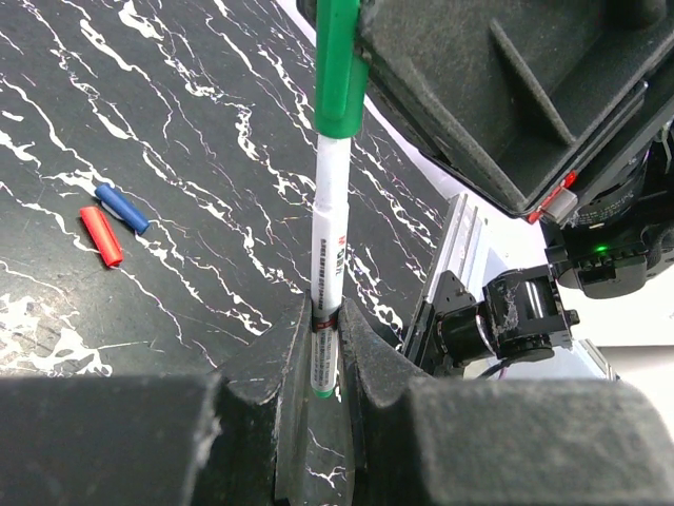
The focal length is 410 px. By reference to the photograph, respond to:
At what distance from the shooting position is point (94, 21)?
35.0cm

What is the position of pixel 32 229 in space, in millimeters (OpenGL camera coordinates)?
(-188, 17, -259)

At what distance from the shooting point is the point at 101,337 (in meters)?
0.261

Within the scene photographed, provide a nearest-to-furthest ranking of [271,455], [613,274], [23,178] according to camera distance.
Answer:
[271,455], [613,274], [23,178]

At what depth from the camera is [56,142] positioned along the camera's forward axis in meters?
0.290

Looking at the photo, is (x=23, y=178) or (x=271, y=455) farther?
(x=23, y=178)

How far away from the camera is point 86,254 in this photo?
27.4 centimetres

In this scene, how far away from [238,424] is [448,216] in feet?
2.084

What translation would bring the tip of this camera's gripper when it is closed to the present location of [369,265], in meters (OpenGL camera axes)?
(0.046, 0.008, -0.314)

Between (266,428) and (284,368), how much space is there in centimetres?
3.0

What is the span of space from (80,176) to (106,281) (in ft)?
0.264

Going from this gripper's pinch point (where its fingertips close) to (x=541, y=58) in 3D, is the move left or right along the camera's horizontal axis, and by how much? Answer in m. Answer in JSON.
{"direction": "right", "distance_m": 0.058}

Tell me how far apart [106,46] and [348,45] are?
360mm

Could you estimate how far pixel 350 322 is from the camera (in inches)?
4.57

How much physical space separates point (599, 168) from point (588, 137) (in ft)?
0.048

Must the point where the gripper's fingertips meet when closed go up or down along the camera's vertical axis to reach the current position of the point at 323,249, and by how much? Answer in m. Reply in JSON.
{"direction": "up", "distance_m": 0.021}

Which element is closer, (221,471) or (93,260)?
(221,471)

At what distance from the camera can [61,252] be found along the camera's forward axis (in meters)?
0.265

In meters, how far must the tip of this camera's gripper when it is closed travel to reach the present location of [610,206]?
0.152

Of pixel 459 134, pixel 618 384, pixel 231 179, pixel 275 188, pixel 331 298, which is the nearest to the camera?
pixel 618 384

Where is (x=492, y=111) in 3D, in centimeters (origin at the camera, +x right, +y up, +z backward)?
(4.3, 3.8, -10.8)

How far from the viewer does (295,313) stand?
0.412ft

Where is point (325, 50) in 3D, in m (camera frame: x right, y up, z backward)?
(-0.001, 0.040, -0.080)

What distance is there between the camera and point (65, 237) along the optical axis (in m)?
0.270

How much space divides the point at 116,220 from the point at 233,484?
290mm

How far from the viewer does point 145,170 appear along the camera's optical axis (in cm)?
32.7
